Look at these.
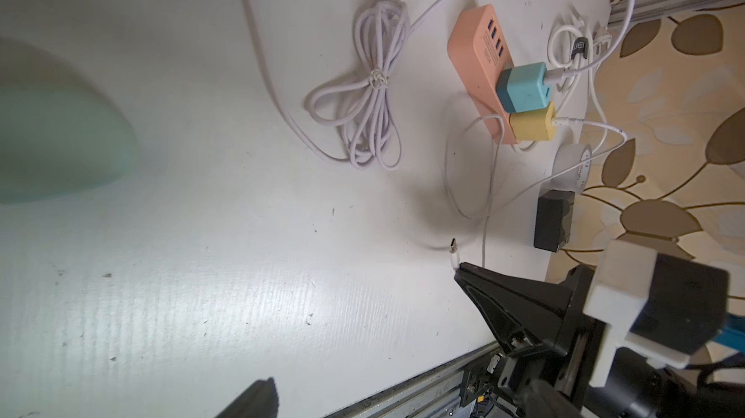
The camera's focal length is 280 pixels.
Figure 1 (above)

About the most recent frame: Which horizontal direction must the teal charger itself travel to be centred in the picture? Left
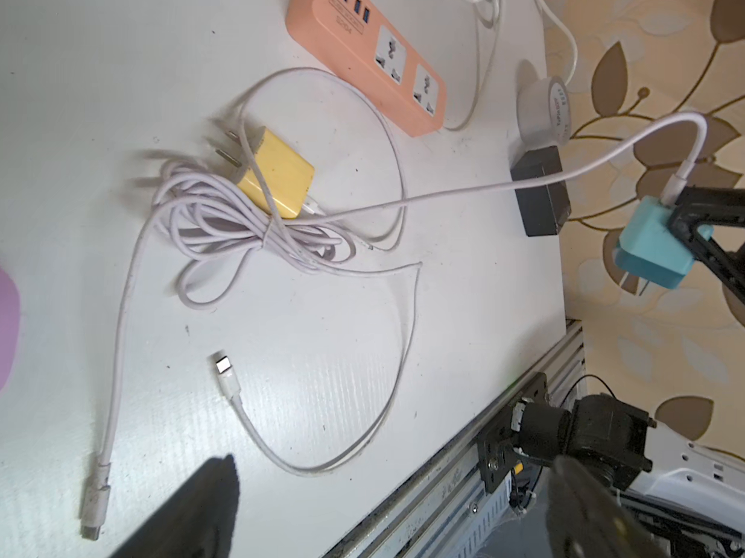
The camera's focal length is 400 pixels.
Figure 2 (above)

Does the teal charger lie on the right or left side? Right
